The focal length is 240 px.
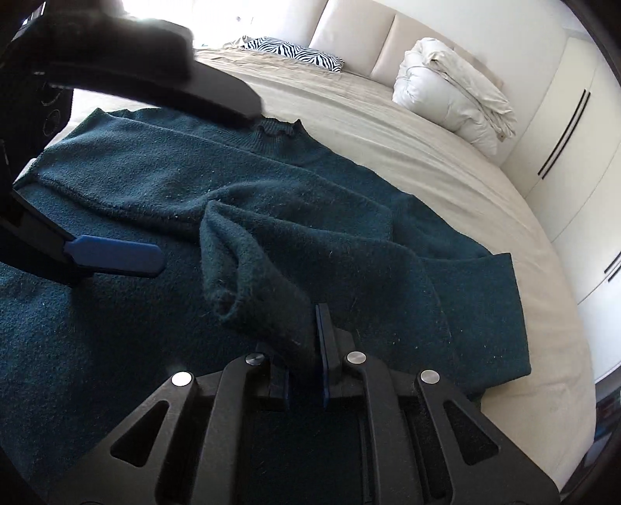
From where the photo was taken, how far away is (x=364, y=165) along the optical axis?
305mm

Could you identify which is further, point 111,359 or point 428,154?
point 428,154

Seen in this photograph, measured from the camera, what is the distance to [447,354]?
13.7 cm

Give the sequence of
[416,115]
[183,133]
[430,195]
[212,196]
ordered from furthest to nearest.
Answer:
1. [416,115]
2. [430,195]
3. [183,133]
4. [212,196]

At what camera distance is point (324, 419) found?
0.101 m

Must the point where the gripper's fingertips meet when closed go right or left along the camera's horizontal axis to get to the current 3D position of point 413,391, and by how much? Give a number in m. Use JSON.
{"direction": "right", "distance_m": 0.033}

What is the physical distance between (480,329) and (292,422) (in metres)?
0.178

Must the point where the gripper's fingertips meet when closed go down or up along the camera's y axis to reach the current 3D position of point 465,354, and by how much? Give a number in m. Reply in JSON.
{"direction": "down", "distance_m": 0.044}

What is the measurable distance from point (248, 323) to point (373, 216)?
0.537 ft

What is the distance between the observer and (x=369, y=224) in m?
0.200

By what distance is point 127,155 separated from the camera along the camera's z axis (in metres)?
0.182

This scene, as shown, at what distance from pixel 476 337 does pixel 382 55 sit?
1685 mm

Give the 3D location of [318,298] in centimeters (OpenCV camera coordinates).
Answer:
(0.8, 2.7, 14.1)

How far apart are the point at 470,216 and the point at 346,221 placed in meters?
0.287

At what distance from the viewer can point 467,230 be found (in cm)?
30.2

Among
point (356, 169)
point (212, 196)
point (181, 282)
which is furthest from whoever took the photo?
point (356, 169)

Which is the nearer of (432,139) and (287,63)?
(432,139)

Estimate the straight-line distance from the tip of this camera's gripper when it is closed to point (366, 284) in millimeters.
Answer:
49

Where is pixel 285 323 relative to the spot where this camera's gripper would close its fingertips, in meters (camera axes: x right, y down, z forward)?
(-0.008, -0.011, -0.044)

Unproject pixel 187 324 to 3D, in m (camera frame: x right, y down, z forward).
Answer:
(-0.061, 0.038, 0.111)

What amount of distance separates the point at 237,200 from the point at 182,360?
11.7 cm

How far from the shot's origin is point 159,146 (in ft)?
0.656

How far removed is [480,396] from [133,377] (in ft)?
0.767

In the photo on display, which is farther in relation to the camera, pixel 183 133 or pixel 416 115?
pixel 416 115

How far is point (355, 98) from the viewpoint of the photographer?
0.672 m

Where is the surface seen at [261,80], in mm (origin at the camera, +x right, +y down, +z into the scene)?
(-105, -424, 477)

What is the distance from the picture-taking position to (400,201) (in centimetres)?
24.9
